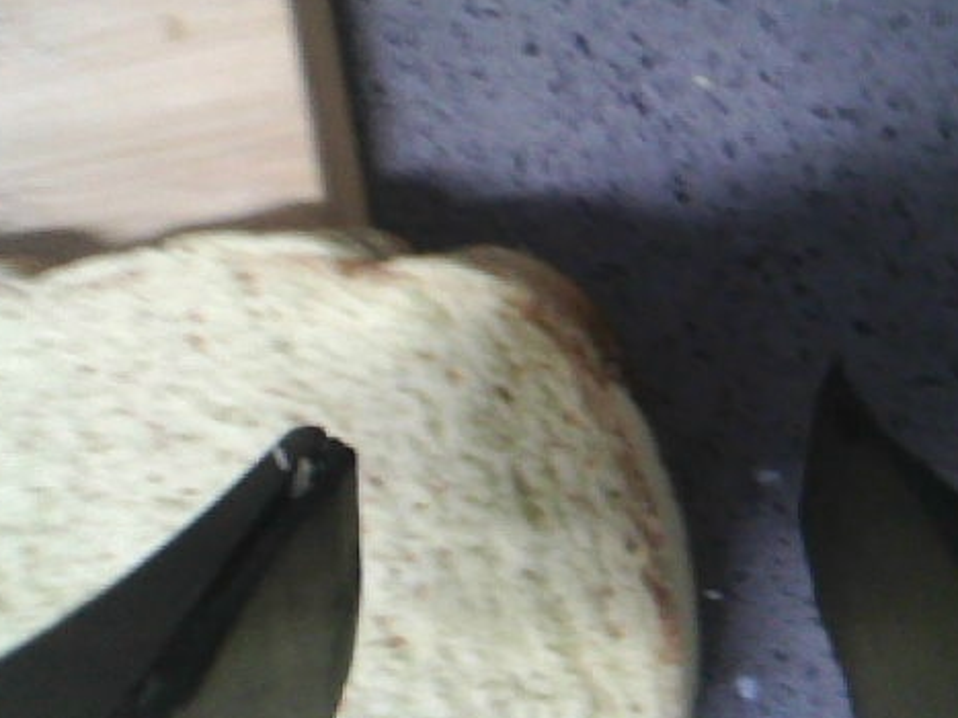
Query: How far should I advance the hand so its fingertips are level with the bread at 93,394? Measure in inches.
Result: 1.9 in ahead.
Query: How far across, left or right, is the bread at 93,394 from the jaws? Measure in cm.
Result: Estimate: 7.9 cm to the left.
